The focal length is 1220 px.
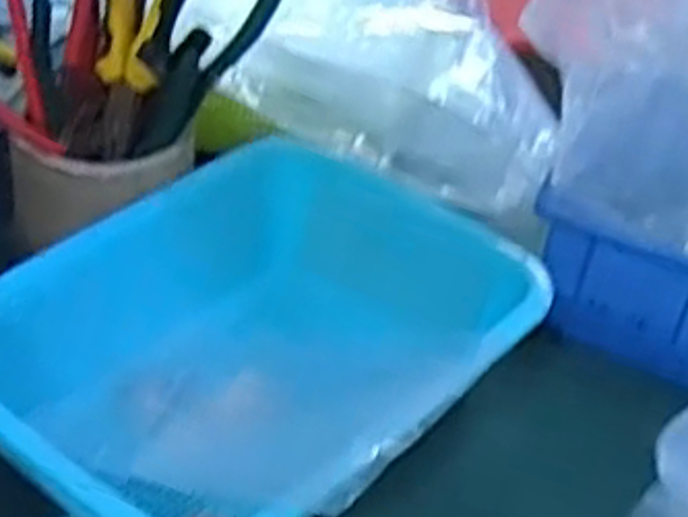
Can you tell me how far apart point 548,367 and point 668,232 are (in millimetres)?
100

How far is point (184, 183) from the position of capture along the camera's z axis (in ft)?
2.12

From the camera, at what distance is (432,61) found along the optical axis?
0.75 metres

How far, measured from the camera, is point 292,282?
652mm

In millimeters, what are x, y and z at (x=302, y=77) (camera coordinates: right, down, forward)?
(-24, -101, 696)

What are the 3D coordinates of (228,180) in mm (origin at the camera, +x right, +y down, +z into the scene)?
(-63, -42, 664)

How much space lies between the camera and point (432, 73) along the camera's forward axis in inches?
29.04

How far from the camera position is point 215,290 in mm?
644

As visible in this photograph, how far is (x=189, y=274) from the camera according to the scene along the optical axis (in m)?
0.64

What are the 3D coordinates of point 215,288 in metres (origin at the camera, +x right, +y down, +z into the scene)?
(-0.068, 0.016, 0.644)

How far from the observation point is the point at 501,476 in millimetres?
580

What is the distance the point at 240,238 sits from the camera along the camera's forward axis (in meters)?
0.66

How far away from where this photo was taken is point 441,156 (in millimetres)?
688

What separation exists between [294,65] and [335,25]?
0.07 m
